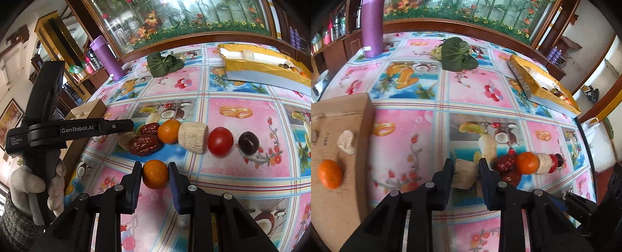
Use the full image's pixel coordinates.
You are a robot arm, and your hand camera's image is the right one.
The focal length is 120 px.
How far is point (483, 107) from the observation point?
19.7 centimetres

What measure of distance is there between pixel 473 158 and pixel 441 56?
20.9 cm

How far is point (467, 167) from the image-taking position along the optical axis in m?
0.116

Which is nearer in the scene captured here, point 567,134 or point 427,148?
point 427,148

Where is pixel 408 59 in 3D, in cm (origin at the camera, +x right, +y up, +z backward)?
(-13.6, 16.9, -22.3)

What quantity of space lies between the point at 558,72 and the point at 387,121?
5.633 feet

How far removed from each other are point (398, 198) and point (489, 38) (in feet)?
4.132

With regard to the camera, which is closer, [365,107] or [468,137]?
[365,107]

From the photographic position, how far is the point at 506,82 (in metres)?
0.264

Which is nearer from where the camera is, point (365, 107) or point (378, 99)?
point (365, 107)

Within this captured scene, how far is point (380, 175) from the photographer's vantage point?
105 millimetres

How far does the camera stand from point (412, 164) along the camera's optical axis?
0.124 meters

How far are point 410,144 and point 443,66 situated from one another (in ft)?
0.580

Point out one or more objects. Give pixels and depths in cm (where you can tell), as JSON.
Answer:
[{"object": "wrinkly red dates", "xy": [505, 165], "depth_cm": 13.4}, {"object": "cardboard sheet", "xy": [332, 194]}, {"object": "rough beige chunk", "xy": [464, 175], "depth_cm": 11.6}]

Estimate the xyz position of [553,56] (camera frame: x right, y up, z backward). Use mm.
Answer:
(1014, 867, -898)

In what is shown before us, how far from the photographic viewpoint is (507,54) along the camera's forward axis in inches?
14.12

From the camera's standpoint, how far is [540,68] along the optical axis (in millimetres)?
344

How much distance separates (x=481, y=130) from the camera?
17.1 cm
